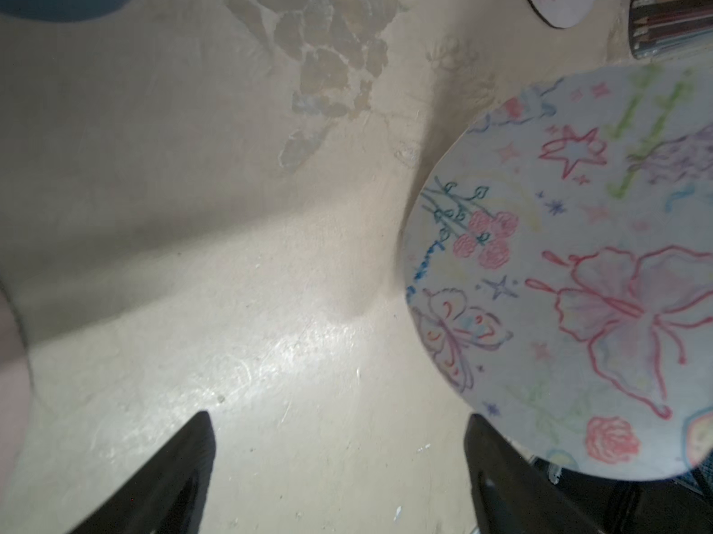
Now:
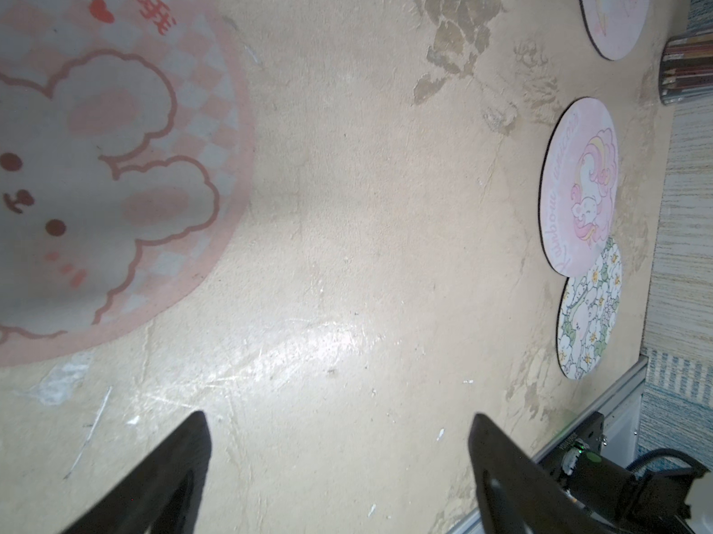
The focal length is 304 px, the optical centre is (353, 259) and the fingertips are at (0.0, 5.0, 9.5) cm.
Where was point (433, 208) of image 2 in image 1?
[341, 289]
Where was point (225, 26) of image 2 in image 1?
out of view
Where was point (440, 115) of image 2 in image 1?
[329, 176]
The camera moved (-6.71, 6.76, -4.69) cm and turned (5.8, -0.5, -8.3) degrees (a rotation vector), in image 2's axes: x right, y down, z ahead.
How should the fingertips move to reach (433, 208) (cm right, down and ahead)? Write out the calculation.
Same point in image 1: (341, 289)
Lens distortion: small
With the camera's turn undone = (341, 289) rotated by (-5.8, 0.5, 8.3) degrees = (337, 318)
Parallax in y = 318 − 208 = 110 px
Pixels from centre = 318 − 259 = 59 px
Depth = (focal length × move down − pixels from centre × move ahead) ÷ parallax = (304 × 6.76 − 59 × (-4.69)) ÷ 110 = (2055.04 − (-276.71)) ÷ 110 = 2331.75 ÷ 110 = 21.2 cm
Right of the camera ≈ 5.6 cm
Down from the camera ≈ -3.4 cm
Offset = (right, down, depth) − fingertips = (5.6, -3.4, 21.2) − (0.0, 5.0, 9.5) = (5.6, -8.4, 11.7) cm
Between the fingers? no
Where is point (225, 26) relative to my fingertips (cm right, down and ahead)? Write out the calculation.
Same point in image 1: out of view, so can't triangulate
Depth ≈ 13.8 cm
Right of the camera ≈ -5.8 cm
Down from the camera ≈ -9.9 cm
Offset = (right, down, depth) − fingertips = (-5.8, -9.9, 13.8) − (0.0, 5.0, 9.5) = (-5.8, -14.9, 4.3) cm
Between the fingers? no
